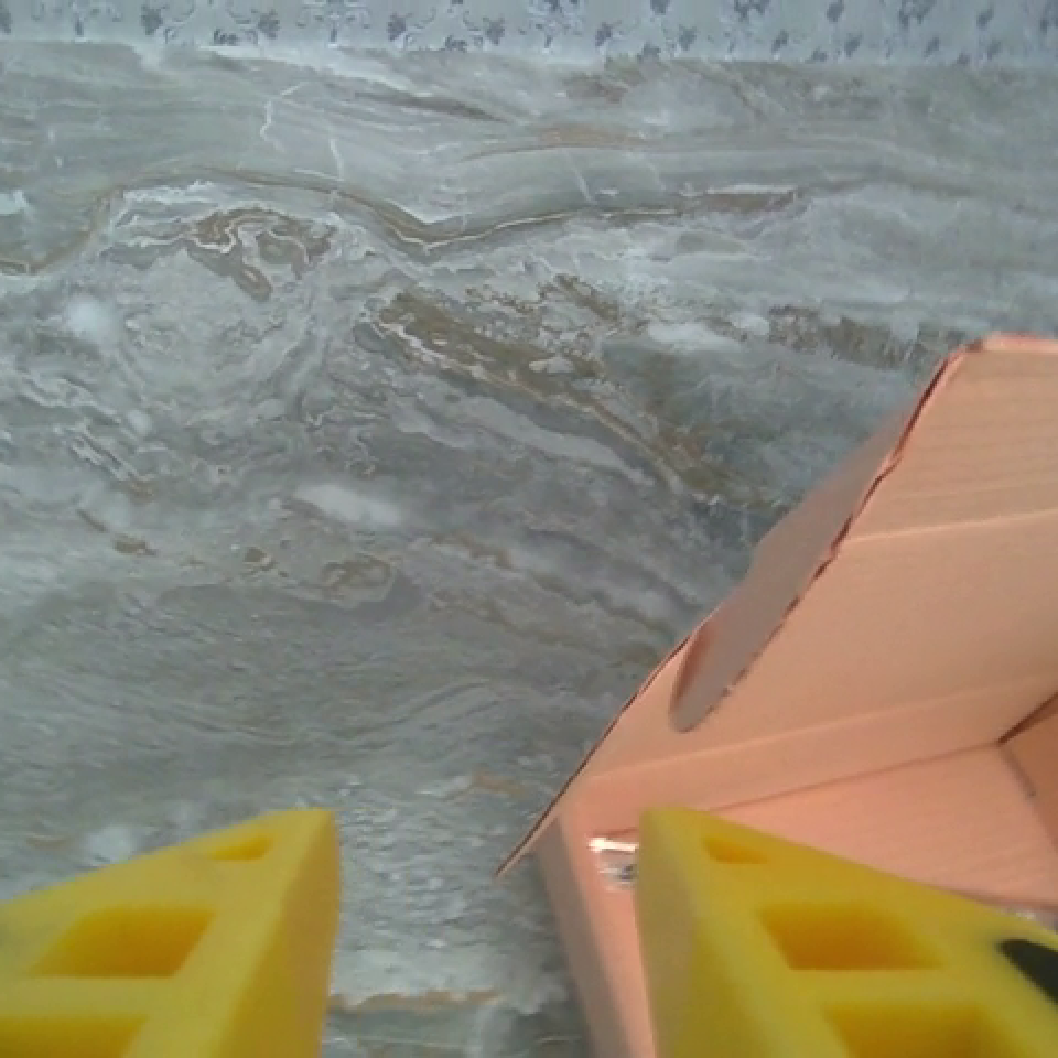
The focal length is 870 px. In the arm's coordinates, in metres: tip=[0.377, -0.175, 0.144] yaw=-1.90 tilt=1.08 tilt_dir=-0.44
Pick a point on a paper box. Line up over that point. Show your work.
Paper box: pixel (887, 704)
Where the gripper would land: (373, 1004)
Error right in the picture ≈ 0.103 m
Error up in the picture ≈ 0.053 m
Picture right, in the arm's axes = (cos(yaw), sin(yaw)) = (cos(-1.90), sin(-1.90)) = (-0.323, -0.946)
Picture up, in the arm's axes = (-sin(yaw), cos(yaw)) = (0.946, -0.323)
Move = error right × picture right + error up × picture up = 0.103 × (-0.323, -0.946) + 0.053 × (0.946, -0.323) = (0.017, -0.115) m
Goal = tip + move = (0.377, -0.175) + (0.017, -0.115) = (0.394, -0.290) m
Length of the move = √(0.017² + (-0.115)²) = 0.116 m
Lined up to begin with (within 0.02 m)? 0.116 ≥ 0.02, so no
